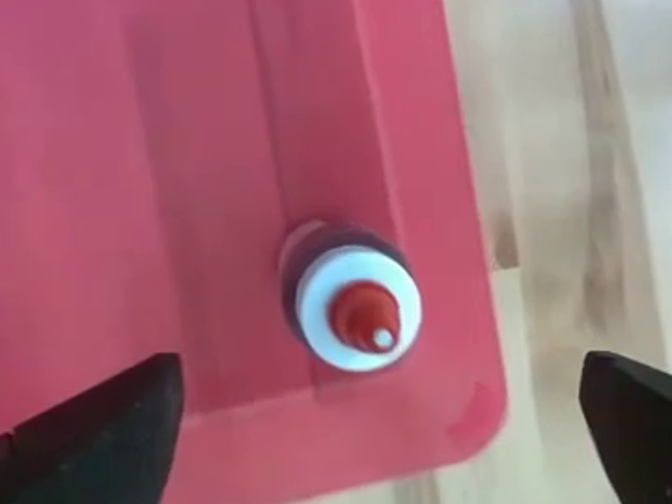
Now find how far the red tray at <28, 174> is from the surface at <637, 58>. Tell me briefly.
Around 23.1cm.
Tell me the distance from the viewpoint to the red tray at <28, 174>. Answer in a sentence.
Its depth is about 21.5cm.
Is the surface at <252, 127> more distant from the camera than 40cm?
No.
What distance is the surface at <478, 318> from the camera at? Tell me briefly.
Close to 23.9cm.
What's the camera's distance to the surface at <363, 482>? Tell me briefly.
Roughly 24.0cm.
i need the depth for the surface at <51, 152>
Tell me briefly.
Estimated at 21.5cm.
Range to the surface at <637, 58>? Tell me briefly.
23.7cm.
